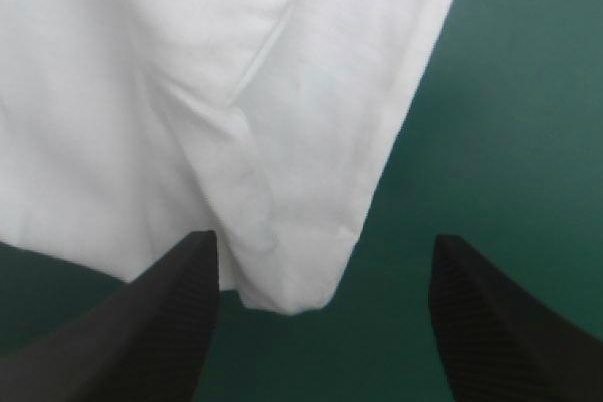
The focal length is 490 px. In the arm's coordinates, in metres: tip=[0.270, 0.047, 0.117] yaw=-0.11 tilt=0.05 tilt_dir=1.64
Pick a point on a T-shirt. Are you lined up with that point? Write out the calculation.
T-shirt: pixel (291, 263)
Spot straight below the gripper: (324, 207)
Error right in the image ≈ -0.009 m
Error up in the image ≈ -0.017 m
Image right, in the arm's axes = (cos(yaw), sin(yaw)) = (cos(-0.11), sin(-0.11)) = (0.994, -0.110)
Image up, in the arm's axes = (-sin(yaw), cos(yaw)) = (0.110, 0.994)
Move = error right × image right + error up × image up = -0.009 × (0.994, -0.110) + (-0.017) × (0.110, 0.994) = (-0.011, -0.016) m
Target = tip + move = (0.270, 0.047) + (-0.011, -0.016) = (0.259, 0.031) m
Length of the move = √((-0.011)² + (-0.016)²) = 0.019 m
Lined up (within 0.02 m)? 0.019 < 0.02, so yes
